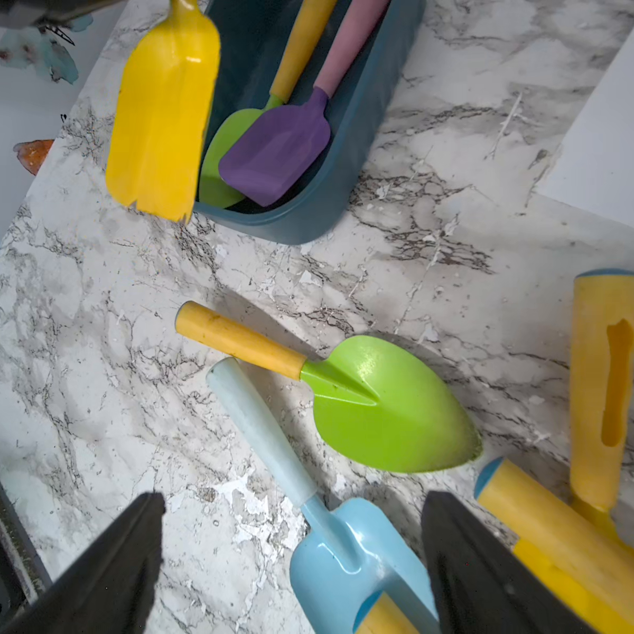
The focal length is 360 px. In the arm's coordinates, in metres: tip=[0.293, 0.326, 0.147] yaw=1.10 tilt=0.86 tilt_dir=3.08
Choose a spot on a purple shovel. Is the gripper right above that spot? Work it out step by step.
Purple shovel: pixel (287, 137)
Where the gripper would land: (378, 473)
Gap right in the picture ≈ -0.047 m
Gap up in the picture ≈ 0.221 m
Picture right, in the arm's axes = (cos(yaw), sin(yaw)) = (cos(1.10), sin(1.10)) = (0.454, 0.891)
Picture up, in the arm's axes = (-sin(yaw), cos(yaw)) = (-0.891, 0.454)
Move = gap right × picture right + gap up × picture up = -0.047 × (0.454, 0.891) + 0.221 × (-0.891, 0.454) = (-0.218, 0.058) m
Goal = tip + move = (0.293, 0.326) + (-0.218, 0.058) = (0.075, 0.384) m
Distance to move = √((-0.218)² + 0.058²) = 0.226 m
Lined up (within 0.02 m)? 0.226 ≥ 0.02, so no
